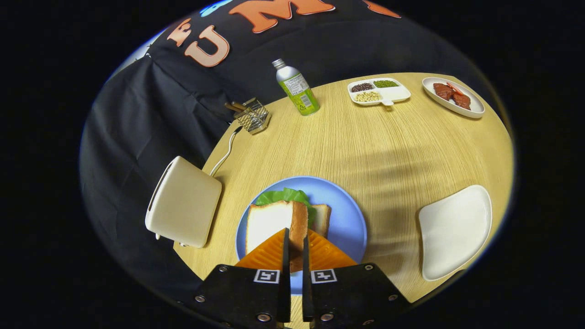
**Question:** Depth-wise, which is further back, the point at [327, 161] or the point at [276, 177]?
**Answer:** The point at [276, 177]

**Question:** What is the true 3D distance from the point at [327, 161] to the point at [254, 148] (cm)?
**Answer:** 25.0 cm

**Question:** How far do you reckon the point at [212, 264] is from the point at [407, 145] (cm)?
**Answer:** 48.1 cm

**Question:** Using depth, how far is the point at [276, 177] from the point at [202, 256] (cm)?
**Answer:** 31.1 cm

